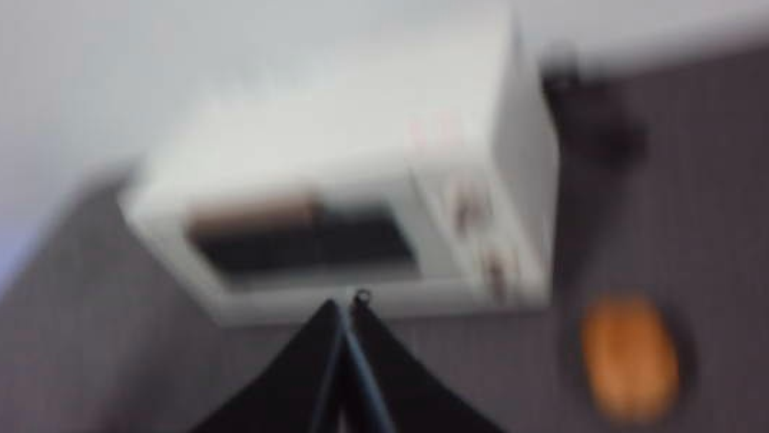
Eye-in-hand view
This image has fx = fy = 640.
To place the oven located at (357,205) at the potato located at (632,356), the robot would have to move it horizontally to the right in the image.
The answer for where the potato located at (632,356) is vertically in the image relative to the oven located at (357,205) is down.
